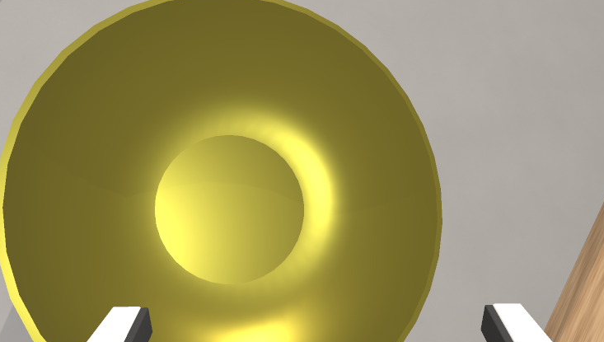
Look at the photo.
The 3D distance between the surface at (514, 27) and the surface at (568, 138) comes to 3.6 inches.
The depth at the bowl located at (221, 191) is 9.7 inches.
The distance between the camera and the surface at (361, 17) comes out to 11.8 inches.
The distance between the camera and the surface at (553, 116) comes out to 13.3 inches.
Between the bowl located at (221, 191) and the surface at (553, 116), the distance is 9.8 inches.
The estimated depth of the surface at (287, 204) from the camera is 10.1 inches.
